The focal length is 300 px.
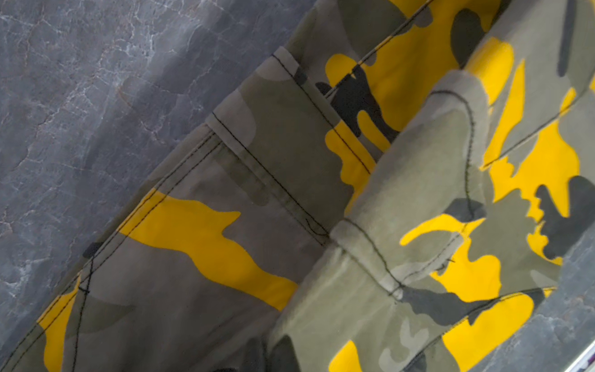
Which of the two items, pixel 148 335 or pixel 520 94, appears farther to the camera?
pixel 148 335

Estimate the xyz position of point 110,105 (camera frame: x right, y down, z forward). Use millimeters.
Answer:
(-120, -49, 181)

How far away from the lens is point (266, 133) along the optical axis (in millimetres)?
201

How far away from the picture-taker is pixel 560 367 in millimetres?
303

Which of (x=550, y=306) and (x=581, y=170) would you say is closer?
(x=581, y=170)

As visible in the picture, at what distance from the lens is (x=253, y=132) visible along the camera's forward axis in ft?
0.656

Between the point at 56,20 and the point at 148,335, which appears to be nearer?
the point at 56,20

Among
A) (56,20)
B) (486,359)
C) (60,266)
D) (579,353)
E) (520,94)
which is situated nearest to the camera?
(520,94)

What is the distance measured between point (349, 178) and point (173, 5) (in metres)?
0.155

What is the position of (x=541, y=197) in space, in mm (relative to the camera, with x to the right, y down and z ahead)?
(120, 5, 168)

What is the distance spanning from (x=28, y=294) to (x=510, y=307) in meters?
0.299

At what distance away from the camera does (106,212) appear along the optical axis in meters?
0.190

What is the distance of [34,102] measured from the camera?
17.0cm

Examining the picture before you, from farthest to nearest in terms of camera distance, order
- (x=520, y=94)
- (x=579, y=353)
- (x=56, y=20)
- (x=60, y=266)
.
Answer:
(x=579, y=353) → (x=60, y=266) → (x=56, y=20) → (x=520, y=94)

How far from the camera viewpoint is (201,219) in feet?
0.653

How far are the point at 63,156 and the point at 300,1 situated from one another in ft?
0.593

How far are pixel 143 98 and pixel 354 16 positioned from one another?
147 mm

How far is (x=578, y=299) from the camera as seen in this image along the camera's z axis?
0.965 feet

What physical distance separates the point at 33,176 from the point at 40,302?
82 mm

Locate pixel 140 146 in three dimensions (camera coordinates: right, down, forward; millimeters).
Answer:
(-104, -24, 189)

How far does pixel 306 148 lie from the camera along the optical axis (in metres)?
0.207

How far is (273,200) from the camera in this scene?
8.15 inches

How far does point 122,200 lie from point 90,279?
54mm
